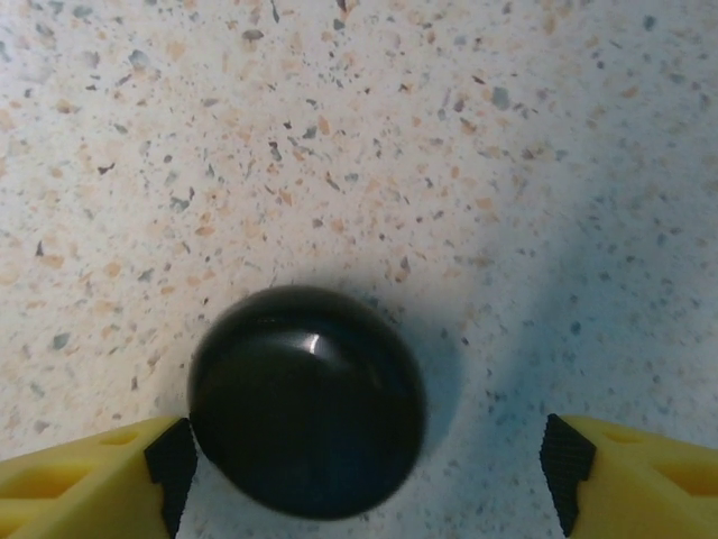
Prompt: The gripper must shift which way to line up with the black disc, left or right?
Response: Left for the black disc.

Prompt: What's the distance from my viewpoint to the black disc? Roughly is fine.
Response: About 3 inches.

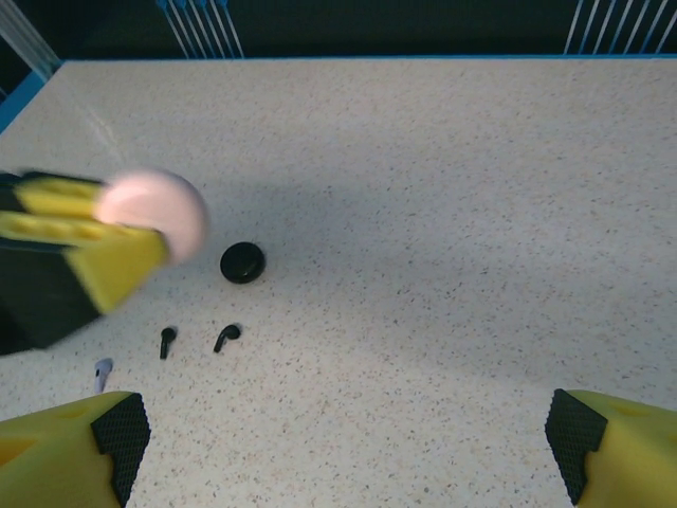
Prompt: The gripper must shift which way to line up with the black disc at (x=243, y=261), left or right?
Response: Left for the black disc at (x=243, y=261).

Prompt: What's the distance from my viewpoint to the black disc at (x=243, y=261)? Roughly is fine.
Response: About 18 inches.

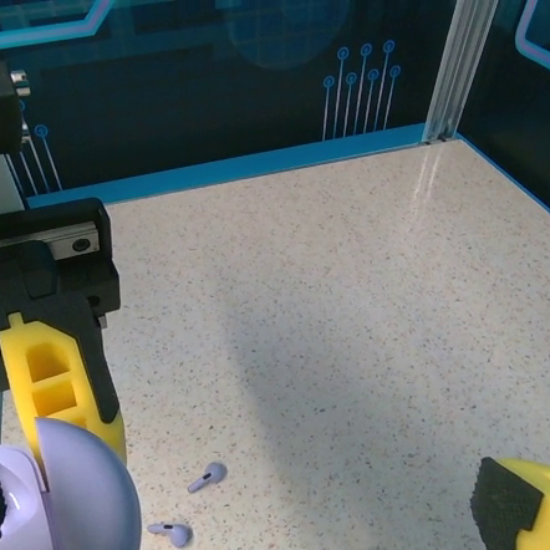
Prompt: The gripper must shift which way to line up with the lilac earbud at (x=179, y=534), left or right?
Response: Left for the lilac earbud at (x=179, y=534).

Prompt: What's the distance from my viewpoint to the lilac earbud at (x=179, y=534)? Roughly is fine.
Response: About 15 inches.

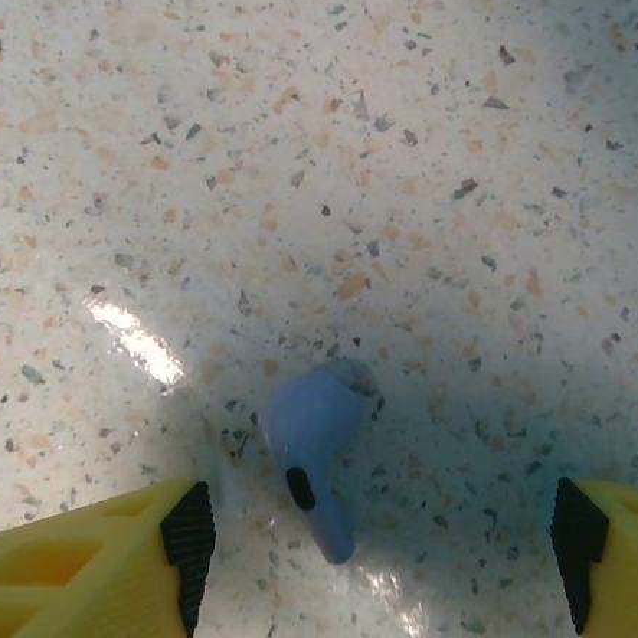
Prompt: The gripper must shift which way to line up with the lilac earbud, left or right?
Response: Left for the lilac earbud.

Prompt: What's the distance from my viewpoint to the lilac earbud? Roughly is fine.
Response: About 4 inches.

